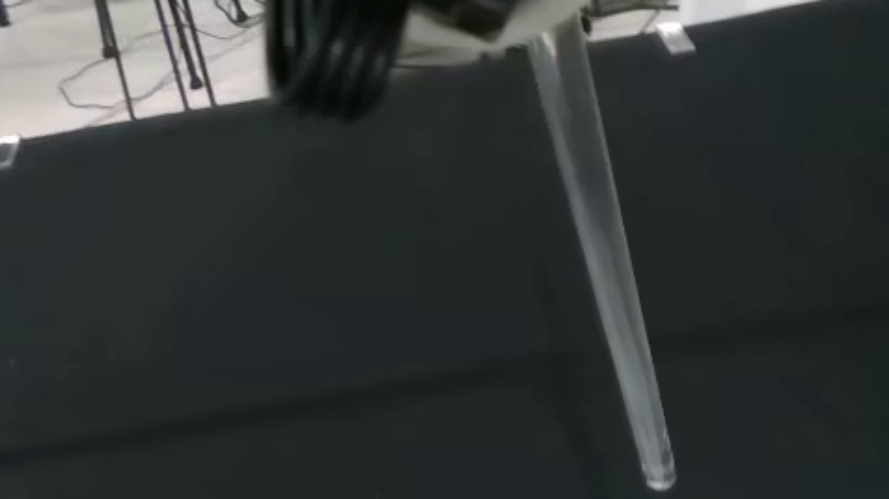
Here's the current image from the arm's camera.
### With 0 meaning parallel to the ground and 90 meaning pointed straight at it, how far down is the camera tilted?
around 36°

